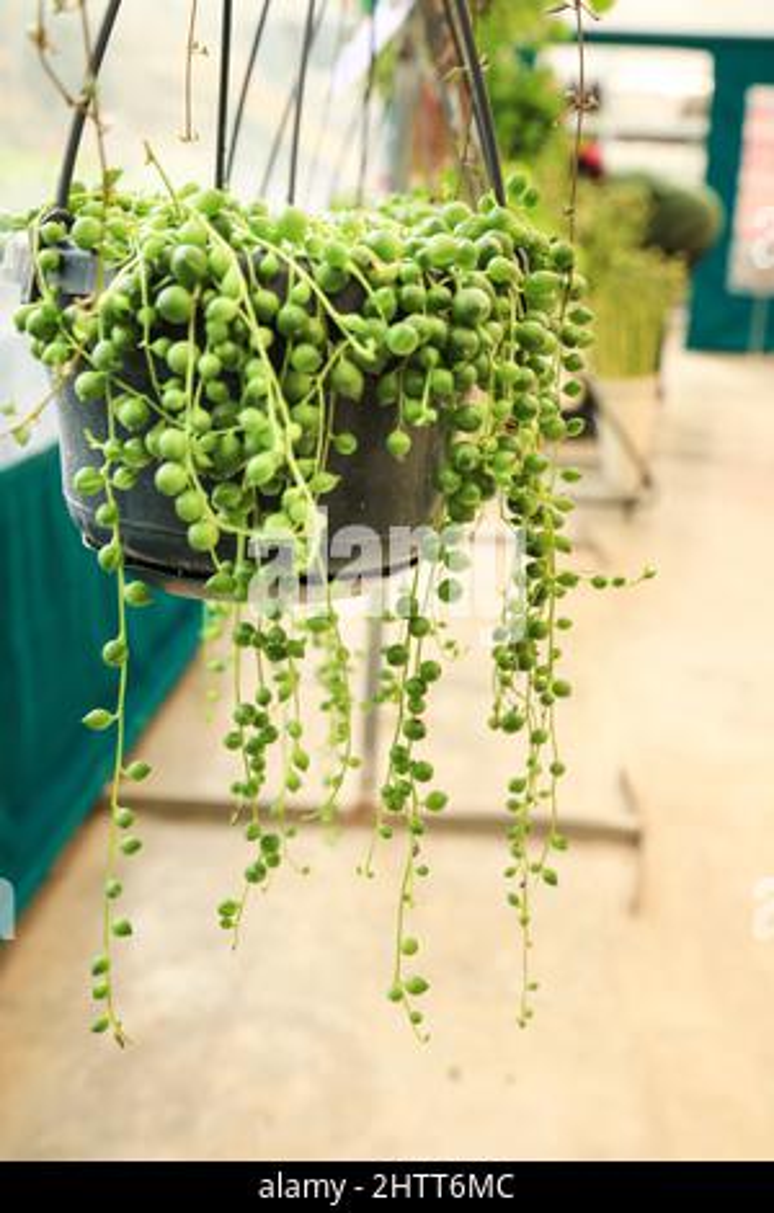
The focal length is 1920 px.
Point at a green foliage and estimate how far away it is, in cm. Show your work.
Pixel: (259, 465)
Opposite edges: (282, 218), (421, 1031)
Size in the image = √((421 - 282)² + (1031 - 218)²) = 825 px
True size ≈ 33.4 cm
Depth = focal length · true size / size in the image = 1920 · 33.4 / 825 = 77.7 cm
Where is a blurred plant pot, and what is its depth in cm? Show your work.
Pixel: (628, 432)
Opposite edges: (625, 496), (628, 380)
Size in the image = √((628 - 625)² + (496 - 380)²) = 116 px
True size ≈ 13.9 cm
Depth = focal length · true size / size in the image = 1920 · 13.9 / 116 = 230.1 cm
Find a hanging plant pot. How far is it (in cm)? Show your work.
Pixel: (349, 507)
Opposite edges: (60, 424), (434, 509)
Size in the image = √((434 - 60)² + (509 - 424)²) = 384 px
True size ≈ 16.0 cm
Depth = focal length · true size / size in the image = 1920 · 16.0 / 384 = 80.0 cm
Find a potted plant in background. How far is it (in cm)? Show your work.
Pixel: (625, 326)
Opposite edges: (623, 184), (630, 496)
Size in the image = √((630 - 623)² + (496 - 184)²) = 312 px
True size ≈ 36.3 cm
Depth = focal length · true size / size in the image = 1920 · 36.3 / 312 = 223.4 cm
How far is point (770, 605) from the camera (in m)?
1.942
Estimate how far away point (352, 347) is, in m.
0.774
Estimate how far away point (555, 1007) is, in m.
1.238
